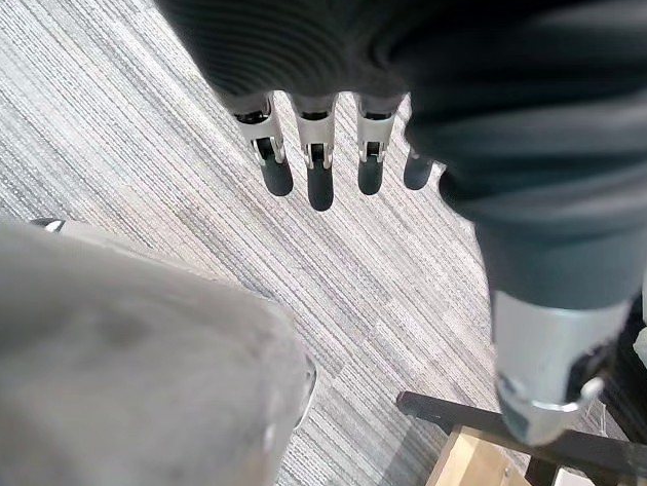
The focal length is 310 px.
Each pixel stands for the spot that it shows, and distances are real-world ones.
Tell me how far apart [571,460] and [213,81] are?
0.340m

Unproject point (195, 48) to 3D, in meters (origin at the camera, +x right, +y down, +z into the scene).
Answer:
(-0.028, -0.043, 0.070)

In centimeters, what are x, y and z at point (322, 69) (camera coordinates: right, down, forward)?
(0.0, -3.9, 7.1)

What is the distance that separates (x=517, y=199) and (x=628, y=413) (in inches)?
33.38

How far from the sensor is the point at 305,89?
0.269ft

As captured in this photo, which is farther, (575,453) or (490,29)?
(575,453)

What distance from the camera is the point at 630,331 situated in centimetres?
52.6

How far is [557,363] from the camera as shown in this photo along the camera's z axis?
61mm

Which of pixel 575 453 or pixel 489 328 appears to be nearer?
pixel 575 453

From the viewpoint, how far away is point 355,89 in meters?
0.082

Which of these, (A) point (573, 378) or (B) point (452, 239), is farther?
(B) point (452, 239)

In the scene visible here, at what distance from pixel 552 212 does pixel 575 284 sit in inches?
0.50

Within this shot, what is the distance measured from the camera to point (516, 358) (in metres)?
0.068

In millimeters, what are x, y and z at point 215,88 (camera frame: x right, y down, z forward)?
(-30, -43, 89)

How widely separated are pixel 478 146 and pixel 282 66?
1.90 inches

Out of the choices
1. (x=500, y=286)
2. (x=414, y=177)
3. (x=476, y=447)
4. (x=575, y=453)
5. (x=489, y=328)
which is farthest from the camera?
(x=489, y=328)

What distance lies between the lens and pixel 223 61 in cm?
7.3

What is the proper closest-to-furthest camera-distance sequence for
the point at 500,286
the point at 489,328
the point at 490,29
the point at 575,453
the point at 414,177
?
1. the point at 490,29
2. the point at 500,286
3. the point at 414,177
4. the point at 575,453
5. the point at 489,328

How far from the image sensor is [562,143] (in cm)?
4.3

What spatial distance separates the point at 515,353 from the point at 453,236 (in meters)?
0.513

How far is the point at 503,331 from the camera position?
0.226 feet

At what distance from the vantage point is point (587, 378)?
0.060 m

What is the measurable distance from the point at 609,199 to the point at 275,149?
11.9 cm
